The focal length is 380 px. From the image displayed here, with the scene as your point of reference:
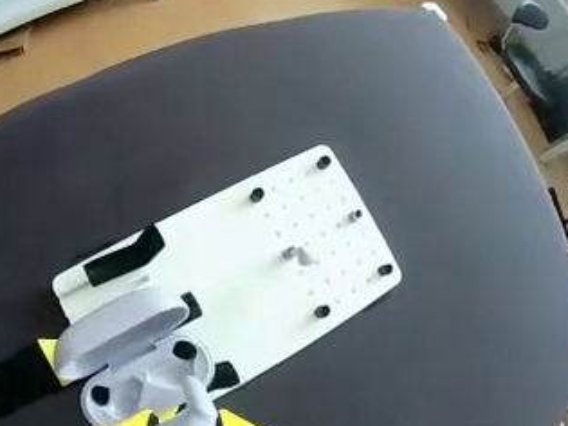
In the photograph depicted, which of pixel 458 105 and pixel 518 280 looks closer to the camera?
pixel 518 280

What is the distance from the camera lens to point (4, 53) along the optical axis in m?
1.098

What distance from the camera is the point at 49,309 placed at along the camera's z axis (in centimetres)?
27.7

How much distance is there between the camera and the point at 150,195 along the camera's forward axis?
33.4cm

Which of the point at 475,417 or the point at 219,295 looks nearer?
the point at 219,295

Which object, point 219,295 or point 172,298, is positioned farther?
point 219,295

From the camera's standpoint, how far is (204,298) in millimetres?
313

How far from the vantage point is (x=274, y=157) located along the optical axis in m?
0.380

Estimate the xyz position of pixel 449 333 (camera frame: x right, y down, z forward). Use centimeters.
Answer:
(19.0, 12.2, 38.2)

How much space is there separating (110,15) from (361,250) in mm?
1424

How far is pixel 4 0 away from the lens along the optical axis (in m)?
1.015

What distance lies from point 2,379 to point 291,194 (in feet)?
0.967

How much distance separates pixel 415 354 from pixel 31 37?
5.240 ft

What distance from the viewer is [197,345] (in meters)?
0.123

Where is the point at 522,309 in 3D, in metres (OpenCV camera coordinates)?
(0.326, 0.107, 0.428)

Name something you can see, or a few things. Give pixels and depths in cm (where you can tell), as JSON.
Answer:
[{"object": "earbud case", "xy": [134, 372], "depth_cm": 11.2}, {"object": "small white earbud", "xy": [181, 423]}]

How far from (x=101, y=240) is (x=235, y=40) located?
276 millimetres

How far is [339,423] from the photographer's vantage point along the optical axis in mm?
319
